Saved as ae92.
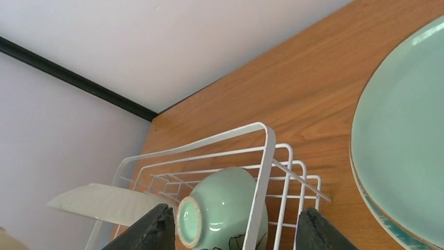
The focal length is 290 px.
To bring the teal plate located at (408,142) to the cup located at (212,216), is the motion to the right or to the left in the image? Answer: left
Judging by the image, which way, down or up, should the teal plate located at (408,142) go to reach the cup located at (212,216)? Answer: down
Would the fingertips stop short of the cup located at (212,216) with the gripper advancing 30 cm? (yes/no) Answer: no
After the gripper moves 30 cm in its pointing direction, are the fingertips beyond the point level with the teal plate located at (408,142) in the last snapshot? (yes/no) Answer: yes
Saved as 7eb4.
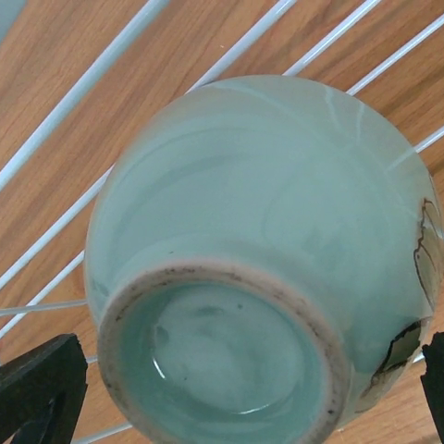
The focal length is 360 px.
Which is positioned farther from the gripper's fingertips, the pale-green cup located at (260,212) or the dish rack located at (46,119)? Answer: dish rack
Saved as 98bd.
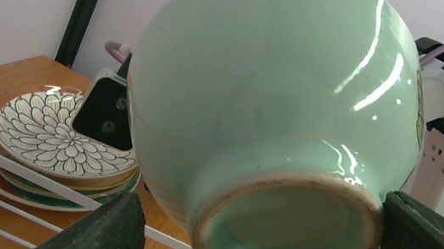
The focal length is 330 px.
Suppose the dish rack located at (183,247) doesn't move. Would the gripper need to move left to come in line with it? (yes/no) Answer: yes
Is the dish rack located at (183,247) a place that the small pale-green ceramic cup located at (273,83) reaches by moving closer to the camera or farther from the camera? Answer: farther
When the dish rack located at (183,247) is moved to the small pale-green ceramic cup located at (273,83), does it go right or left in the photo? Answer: right
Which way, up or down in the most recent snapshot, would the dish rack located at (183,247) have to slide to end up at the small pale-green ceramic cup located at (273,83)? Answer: up
